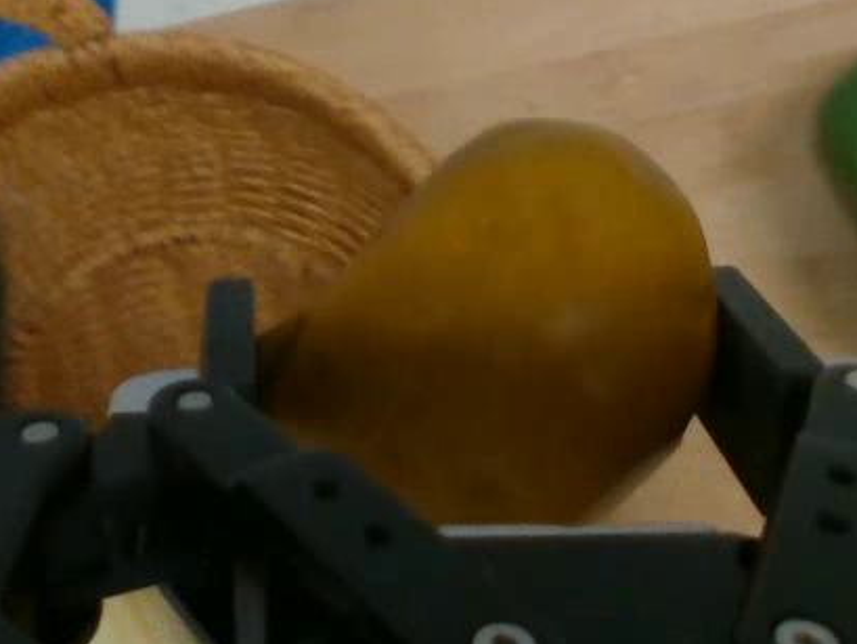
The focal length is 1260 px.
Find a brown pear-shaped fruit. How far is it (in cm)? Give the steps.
Pixel: (512, 347)
Endpoints: (397, 220), (634, 468)
Span in pixels = √((634 − 397)² + (468 − 220)²) = 343 px
Actual span ≈ 4.7 cm
Distance = focal length × actual span / span in pixels = 1260 × 4.7 / 343 = 17.3 cm
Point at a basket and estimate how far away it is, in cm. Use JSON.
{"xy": [141, 168], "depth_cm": 42.5}
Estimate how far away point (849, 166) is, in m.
0.308
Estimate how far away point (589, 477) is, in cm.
16.9
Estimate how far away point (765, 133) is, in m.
0.368
